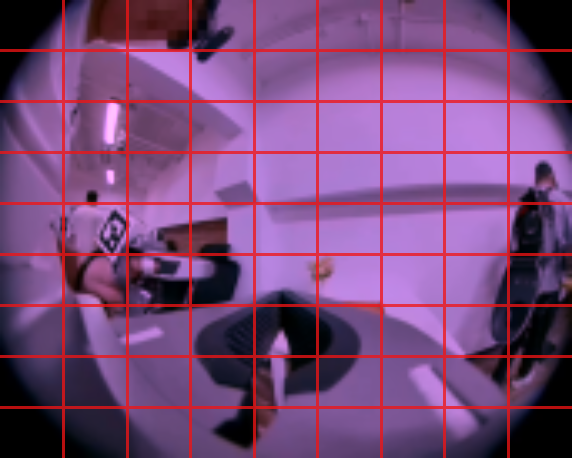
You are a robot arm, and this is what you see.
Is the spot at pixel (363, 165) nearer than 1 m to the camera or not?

Yes.

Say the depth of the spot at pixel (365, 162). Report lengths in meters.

0.741 m.

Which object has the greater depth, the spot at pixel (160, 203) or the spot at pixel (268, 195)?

The spot at pixel (160, 203).

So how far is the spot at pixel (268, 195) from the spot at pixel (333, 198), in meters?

0.496 m.

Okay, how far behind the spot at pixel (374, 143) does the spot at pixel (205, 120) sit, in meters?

0.141 m.

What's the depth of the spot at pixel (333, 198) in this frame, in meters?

0.945 m.

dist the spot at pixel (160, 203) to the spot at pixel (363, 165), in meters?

3.930 m.

